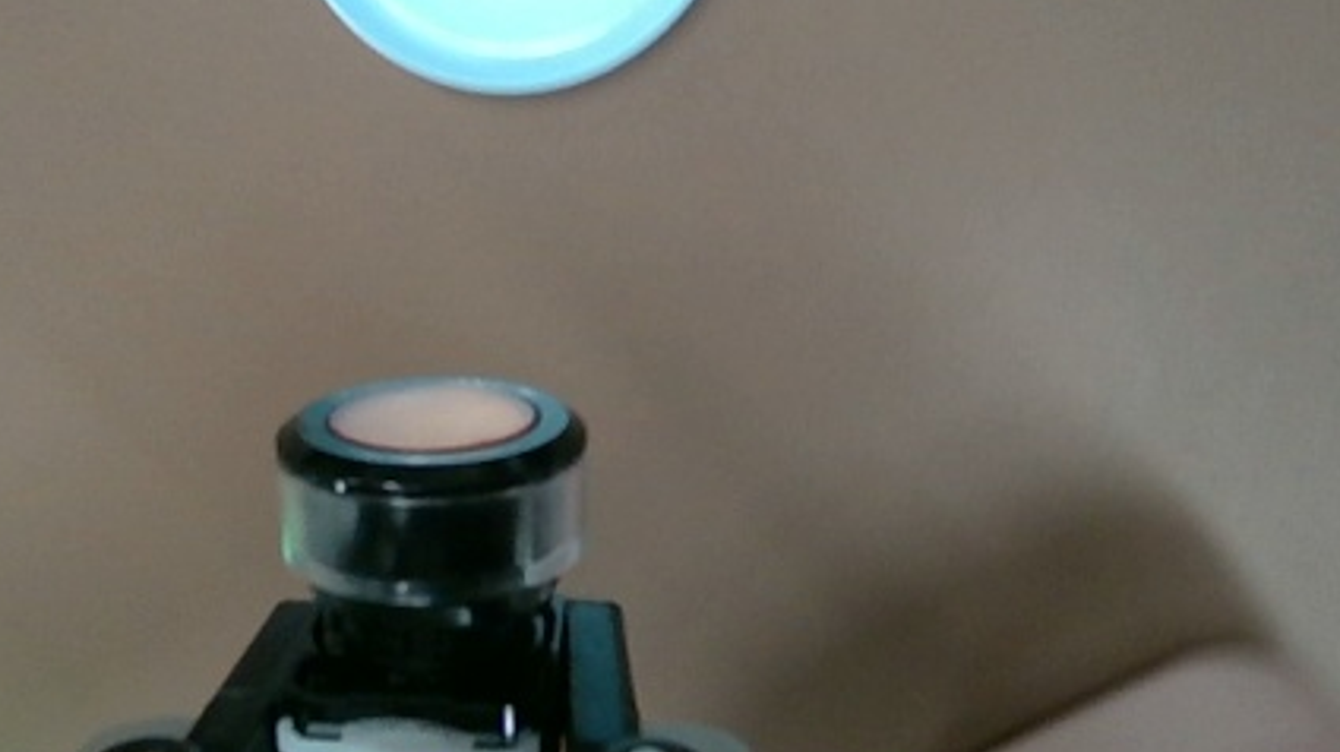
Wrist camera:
Prompt: To reach the switch from the image centre, should the gripper move towards or away from the image's left edge? Format: JSON
Response: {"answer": "towards"}

Prompt: If the robot was trying to centre the switch, did its aim overshoot to the right? Format: JSON
Response: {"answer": "yes"}

